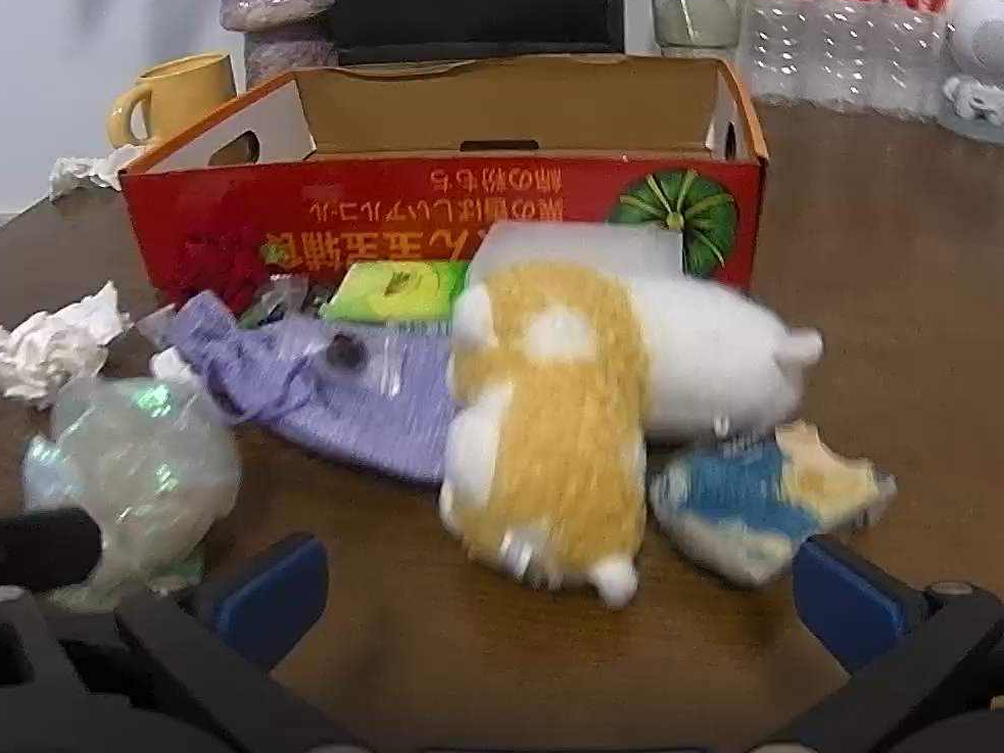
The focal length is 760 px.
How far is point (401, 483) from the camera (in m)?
0.26
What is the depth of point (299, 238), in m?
0.36
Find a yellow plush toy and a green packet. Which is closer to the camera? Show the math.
Yellow plush toy: pixel (548, 369), depth ≈ 20.9 cm
Green packet: pixel (378, 291), depth ≈ 32.9 cm
Depths: 20.9 < 32.9
Closer to the camera: yellow plush toy
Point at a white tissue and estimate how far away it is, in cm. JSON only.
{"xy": [60, 346], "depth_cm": 29.3}
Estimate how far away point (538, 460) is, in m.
0.19
